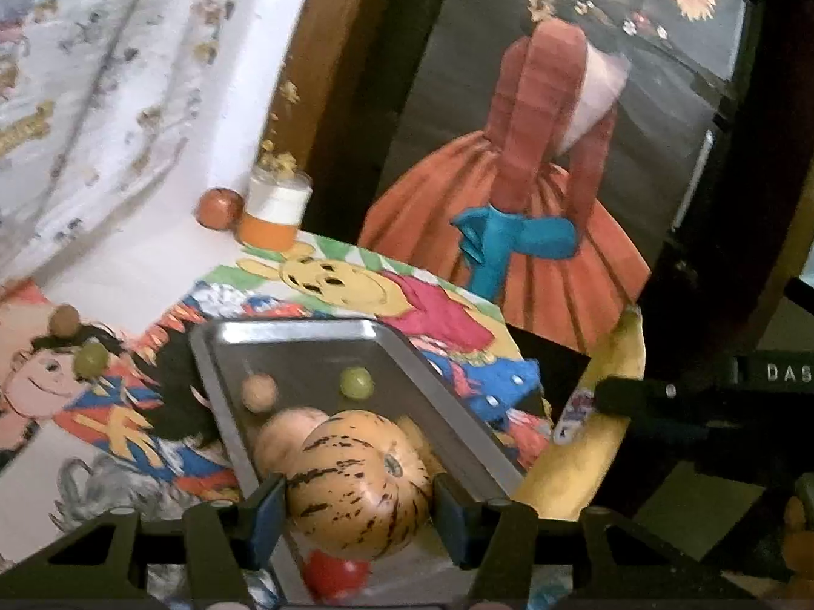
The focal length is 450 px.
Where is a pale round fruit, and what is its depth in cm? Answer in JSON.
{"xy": [282, 439], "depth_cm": 23.7}
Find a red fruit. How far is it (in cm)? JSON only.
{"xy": [218, 208], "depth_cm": 57.5}
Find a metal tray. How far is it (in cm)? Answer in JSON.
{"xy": [294, 333], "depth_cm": 40.7}
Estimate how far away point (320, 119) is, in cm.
58.1
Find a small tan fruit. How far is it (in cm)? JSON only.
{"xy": [258, 391], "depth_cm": 30.1}
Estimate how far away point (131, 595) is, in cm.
5.8
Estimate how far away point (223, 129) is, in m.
0.581
